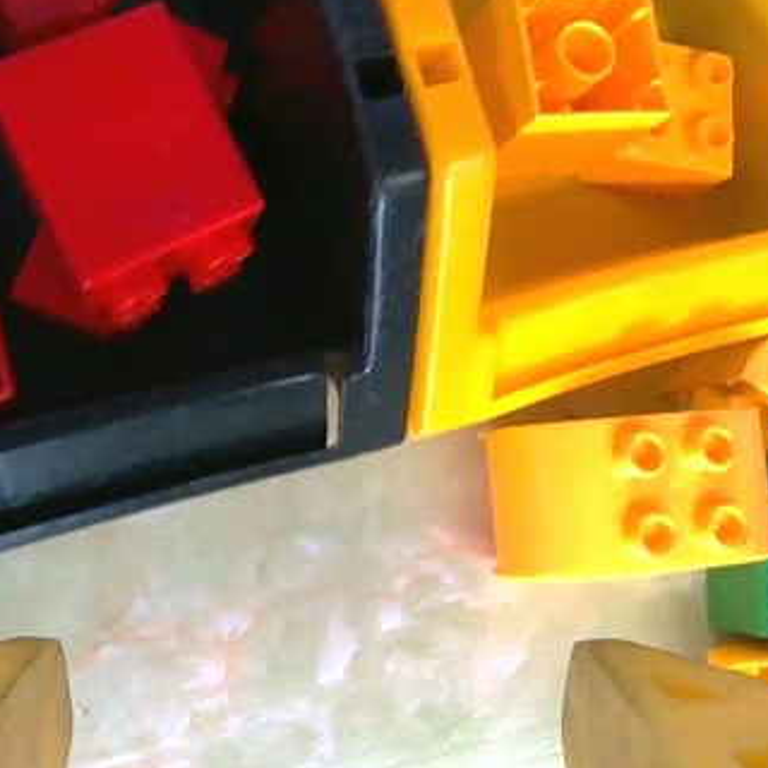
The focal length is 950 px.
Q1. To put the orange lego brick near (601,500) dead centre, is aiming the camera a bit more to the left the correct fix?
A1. no

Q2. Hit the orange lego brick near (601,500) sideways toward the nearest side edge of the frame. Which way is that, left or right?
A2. right

